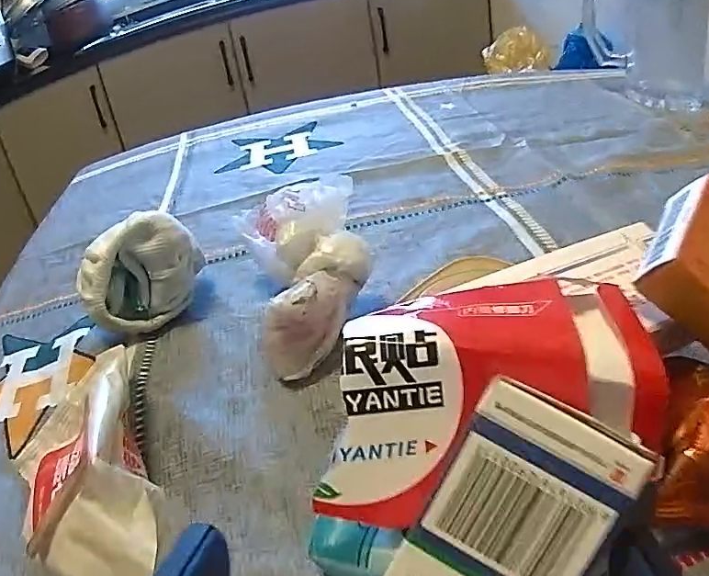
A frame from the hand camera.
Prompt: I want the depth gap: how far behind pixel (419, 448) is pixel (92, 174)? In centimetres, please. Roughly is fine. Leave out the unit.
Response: 38

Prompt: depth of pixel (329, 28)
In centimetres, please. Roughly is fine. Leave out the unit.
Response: 141

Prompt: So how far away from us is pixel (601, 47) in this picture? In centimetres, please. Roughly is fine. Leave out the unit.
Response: 49

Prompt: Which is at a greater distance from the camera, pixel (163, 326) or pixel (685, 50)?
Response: pixel (685, 50)

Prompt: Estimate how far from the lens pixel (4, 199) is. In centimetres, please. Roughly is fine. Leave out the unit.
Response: 135

